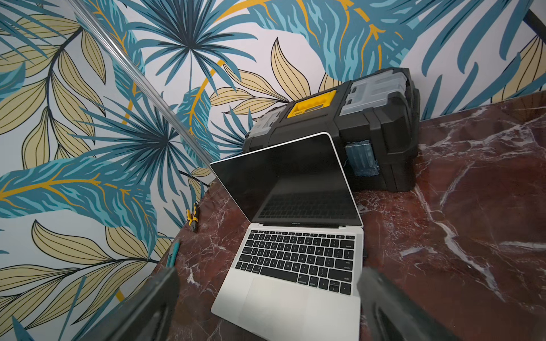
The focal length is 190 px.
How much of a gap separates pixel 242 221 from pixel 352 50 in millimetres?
541

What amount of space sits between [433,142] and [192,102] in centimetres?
79.4

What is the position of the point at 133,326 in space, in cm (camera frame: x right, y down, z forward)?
(-4.7, 5.2, 6.7)

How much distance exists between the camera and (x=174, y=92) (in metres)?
0.777

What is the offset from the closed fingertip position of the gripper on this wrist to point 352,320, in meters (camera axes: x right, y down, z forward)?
(0.126, 0.163, 0.191)

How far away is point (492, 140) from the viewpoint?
1.224 ft

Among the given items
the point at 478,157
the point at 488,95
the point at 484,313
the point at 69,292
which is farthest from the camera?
the point at 69,292

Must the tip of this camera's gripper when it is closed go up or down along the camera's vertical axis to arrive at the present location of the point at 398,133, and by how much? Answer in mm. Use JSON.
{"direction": "up", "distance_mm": 103}

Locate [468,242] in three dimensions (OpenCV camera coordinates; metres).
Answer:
(0.299, 0.105, 0.285)

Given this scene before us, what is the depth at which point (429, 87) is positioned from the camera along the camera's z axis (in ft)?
1.579

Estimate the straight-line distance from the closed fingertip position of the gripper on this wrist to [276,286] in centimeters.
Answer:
33.7

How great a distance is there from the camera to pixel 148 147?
0.778 metres

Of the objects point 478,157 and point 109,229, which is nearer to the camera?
point 478,157

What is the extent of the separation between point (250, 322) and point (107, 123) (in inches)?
29.53

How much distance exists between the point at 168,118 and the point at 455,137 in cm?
97.0

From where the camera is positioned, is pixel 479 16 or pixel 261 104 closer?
pixel 479 16

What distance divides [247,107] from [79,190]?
590 mm

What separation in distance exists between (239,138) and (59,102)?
57.1 centimetres

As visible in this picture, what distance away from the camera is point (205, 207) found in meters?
0.793

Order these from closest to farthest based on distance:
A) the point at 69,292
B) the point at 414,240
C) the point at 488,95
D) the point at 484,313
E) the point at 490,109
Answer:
the point at 484,313 → the point at 414,240 → the point at 490,109 → the point at 488,95 → the point at 69,292

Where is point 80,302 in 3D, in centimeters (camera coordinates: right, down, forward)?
(-55.3, 37.0, 56.2)

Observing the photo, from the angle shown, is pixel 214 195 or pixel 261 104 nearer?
pixel 261 104

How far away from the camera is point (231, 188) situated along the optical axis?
489 millimetres

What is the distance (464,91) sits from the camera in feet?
1.516

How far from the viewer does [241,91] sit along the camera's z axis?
67.2 centimetres

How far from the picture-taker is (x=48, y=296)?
516mm

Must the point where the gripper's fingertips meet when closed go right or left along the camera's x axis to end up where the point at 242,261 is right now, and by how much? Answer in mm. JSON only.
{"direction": "left", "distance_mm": 66}
